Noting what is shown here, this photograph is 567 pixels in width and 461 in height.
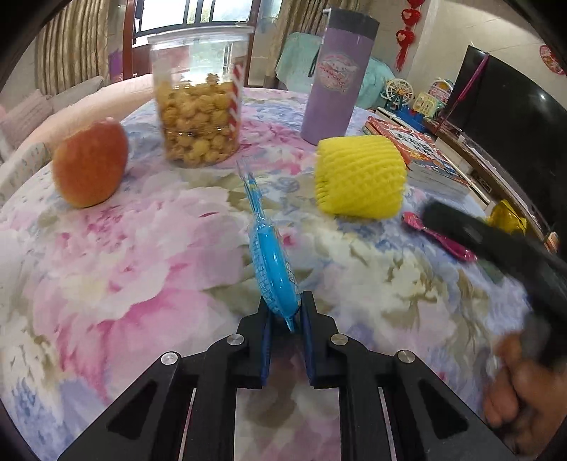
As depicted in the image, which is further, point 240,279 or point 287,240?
point 287,240

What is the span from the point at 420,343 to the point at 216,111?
25.7 centimetres

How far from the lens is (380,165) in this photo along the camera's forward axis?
0.542 ft

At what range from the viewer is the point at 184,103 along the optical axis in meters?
0.160

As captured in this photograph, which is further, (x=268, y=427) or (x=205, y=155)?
(x=205, y=155)

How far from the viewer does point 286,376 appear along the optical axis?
10.6cm

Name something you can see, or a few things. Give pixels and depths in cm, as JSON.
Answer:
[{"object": "flowery desk", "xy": [123, 269], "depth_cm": 12.8}, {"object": "blue wrapper", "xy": [271, 264], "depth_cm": 10.5}]

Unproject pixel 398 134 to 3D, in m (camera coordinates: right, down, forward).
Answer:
(0.186, -0.182, 0.306)

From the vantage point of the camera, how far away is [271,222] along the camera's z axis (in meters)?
0.175

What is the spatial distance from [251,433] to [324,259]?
12.3cm

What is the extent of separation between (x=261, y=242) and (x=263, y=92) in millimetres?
472

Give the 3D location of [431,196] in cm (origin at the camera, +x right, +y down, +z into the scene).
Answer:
(20.2, -6.6, 25.8)

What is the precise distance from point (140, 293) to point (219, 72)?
0.627 feet

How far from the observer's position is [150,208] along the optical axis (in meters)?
0.166

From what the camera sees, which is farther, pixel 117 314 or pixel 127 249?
pixel 127 249

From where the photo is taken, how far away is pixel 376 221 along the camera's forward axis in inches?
7.83

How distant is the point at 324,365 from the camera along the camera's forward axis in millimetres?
67

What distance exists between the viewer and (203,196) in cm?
18.3
